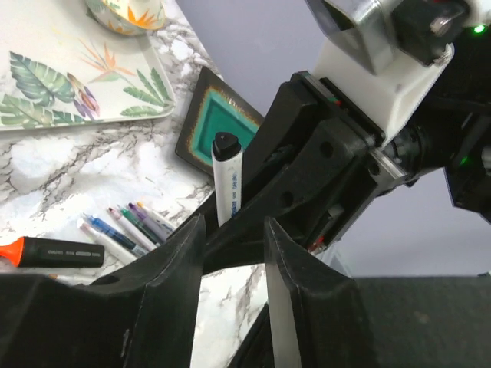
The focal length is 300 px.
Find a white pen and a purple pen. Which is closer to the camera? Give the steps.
White pen: at (225, 149), depth ≈ 12.1 cm
Purple pen: at (149, 221), depth ≈ 36.6 cm
Depths: 12.1 < 36.6
Answer: white pen
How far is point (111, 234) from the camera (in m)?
0.331
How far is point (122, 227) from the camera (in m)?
0.350
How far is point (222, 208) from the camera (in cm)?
15.5
